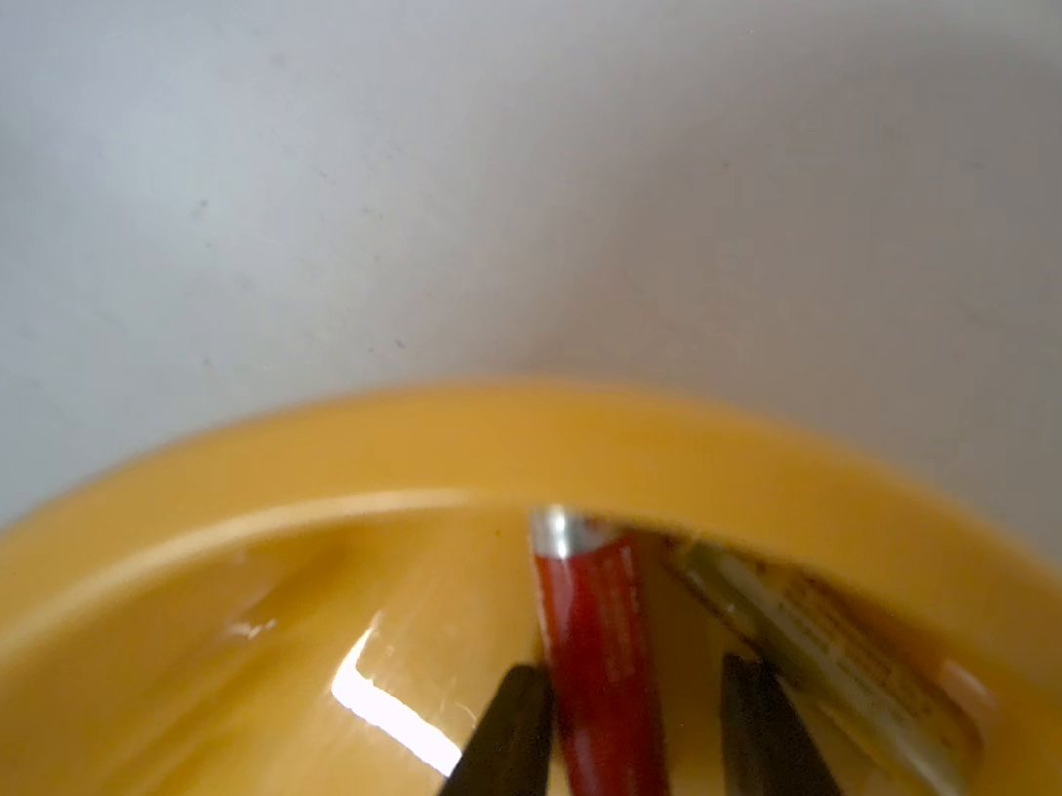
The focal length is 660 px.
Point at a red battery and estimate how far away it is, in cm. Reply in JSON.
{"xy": [604, 707], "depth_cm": 8.4}
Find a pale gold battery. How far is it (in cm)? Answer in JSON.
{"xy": [838, 655], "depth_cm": 8.6}
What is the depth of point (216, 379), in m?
0.094
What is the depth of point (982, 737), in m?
0.093
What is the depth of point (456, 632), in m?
0.098
